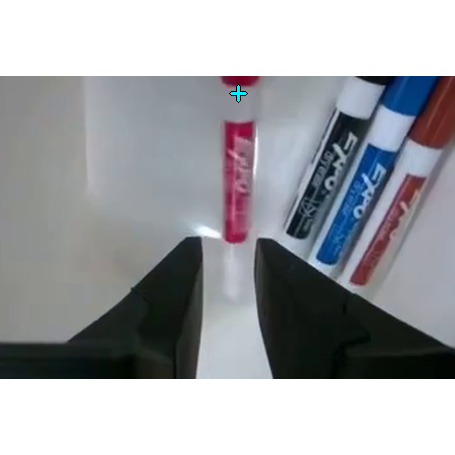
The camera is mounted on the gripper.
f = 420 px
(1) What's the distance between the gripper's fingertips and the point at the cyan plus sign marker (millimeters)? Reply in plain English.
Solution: Close to 57mm.
